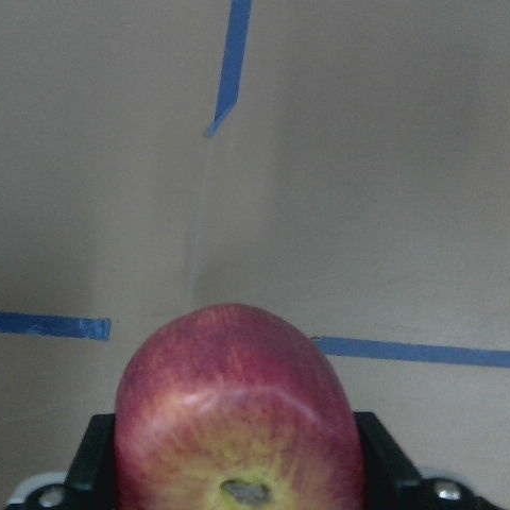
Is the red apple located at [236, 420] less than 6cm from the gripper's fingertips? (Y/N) Y
